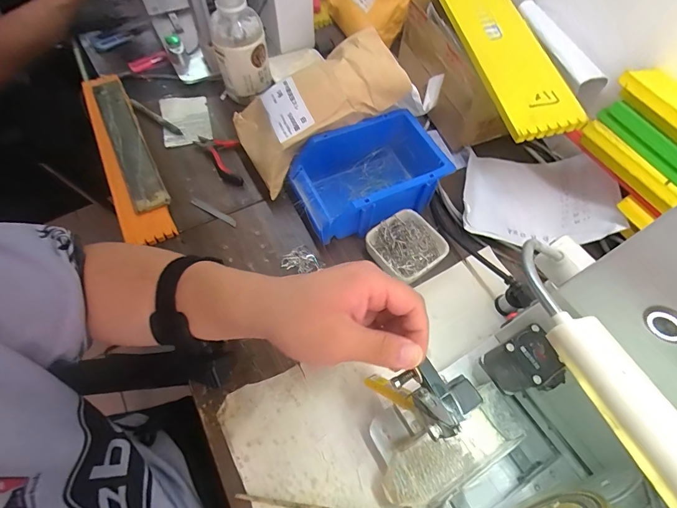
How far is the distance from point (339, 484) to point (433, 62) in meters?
0.578

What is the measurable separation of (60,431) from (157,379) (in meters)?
0.140

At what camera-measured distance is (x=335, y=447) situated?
0.368 meters

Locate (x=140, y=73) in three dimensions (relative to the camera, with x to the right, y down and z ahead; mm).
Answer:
(-343, -313, 638)

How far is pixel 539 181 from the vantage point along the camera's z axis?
0.522 meters

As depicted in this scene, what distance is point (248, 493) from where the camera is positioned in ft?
1.142

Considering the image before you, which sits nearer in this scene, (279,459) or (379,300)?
(379,300)

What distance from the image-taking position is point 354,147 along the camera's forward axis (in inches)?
19.67

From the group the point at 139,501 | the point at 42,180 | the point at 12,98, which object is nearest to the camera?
the point at 139,501

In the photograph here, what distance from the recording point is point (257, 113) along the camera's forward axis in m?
0.517

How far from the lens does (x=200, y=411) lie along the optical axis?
0.381m

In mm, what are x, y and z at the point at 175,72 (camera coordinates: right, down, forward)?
(-280, -312, 633)

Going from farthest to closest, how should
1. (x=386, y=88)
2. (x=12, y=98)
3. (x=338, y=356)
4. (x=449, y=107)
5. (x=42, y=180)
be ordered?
(x=42, y=180), (x=12, y=98), (x=449, y=107), (x=386, y=88), (x=338, y=356)

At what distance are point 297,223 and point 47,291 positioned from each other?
274 mm

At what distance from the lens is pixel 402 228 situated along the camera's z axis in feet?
1.514

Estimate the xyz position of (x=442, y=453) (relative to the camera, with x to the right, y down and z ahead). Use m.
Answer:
(0.099, 0.190, 0.351)

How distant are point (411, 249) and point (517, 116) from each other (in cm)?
18.6

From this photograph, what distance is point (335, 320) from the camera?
248mm

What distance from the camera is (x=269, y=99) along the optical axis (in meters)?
0.483

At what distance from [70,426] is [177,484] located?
15.6 centimetres

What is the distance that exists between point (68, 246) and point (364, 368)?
0.308m

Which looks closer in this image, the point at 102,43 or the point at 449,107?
the point at 449,107

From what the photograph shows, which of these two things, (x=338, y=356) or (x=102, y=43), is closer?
(x=338, y=356)
